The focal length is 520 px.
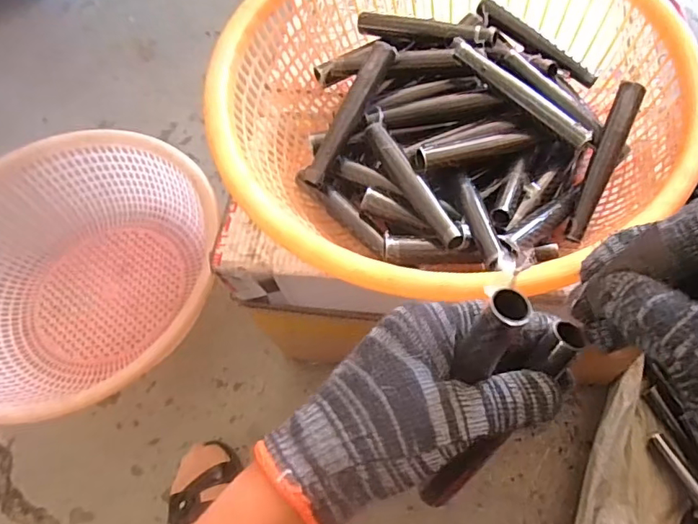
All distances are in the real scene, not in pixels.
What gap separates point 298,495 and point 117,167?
785 mm

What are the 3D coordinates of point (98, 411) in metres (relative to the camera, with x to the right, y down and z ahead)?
(-0.329, 0.201, 0.786)

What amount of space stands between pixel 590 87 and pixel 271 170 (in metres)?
0.338

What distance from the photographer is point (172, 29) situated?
1092mm

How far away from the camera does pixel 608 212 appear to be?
44.7 centimetres

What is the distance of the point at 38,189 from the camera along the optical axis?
0.878 m

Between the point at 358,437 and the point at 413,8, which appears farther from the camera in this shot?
the point at 413,8

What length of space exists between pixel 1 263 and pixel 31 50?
48.9 centimetres

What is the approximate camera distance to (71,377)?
0.800 metres

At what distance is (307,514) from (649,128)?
0.435 metres

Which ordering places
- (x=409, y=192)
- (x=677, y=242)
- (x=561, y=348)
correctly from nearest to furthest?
(x=677, y=242), (x=561, y=348), (x=409, y=192)

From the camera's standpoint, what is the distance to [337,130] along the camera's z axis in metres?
0.477

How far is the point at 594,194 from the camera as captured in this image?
0.433m

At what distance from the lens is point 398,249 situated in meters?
0.423

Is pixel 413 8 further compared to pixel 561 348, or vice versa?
pixel 413 8

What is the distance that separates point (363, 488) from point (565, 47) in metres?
0.499

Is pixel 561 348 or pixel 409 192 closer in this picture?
pixel 561 348

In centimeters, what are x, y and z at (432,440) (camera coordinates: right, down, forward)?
(3.5, 7.2, 21.1)

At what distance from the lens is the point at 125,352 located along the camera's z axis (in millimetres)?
827

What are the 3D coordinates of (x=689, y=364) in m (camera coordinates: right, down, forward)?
(0.124, 0.037, 0.173)

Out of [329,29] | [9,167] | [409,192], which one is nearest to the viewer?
[409,192]

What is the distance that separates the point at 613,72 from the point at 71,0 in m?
1.115

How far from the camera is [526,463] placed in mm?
660
